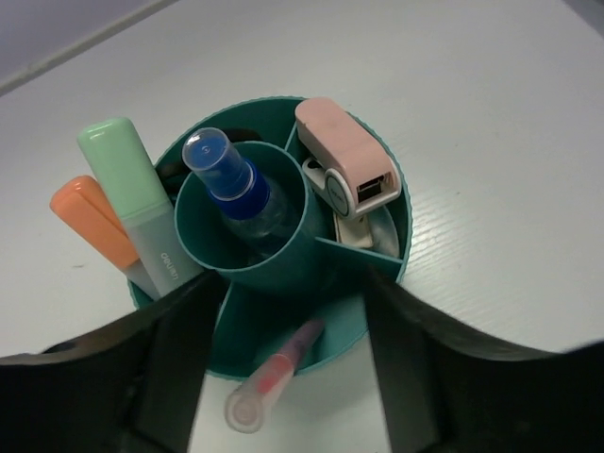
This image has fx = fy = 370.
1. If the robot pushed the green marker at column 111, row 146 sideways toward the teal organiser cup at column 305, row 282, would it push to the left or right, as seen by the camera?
right
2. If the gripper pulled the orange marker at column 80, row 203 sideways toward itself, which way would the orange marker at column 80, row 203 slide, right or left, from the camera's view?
right
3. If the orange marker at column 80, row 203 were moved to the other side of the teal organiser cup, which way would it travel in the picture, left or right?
right
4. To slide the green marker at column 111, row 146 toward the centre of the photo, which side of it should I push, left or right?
left
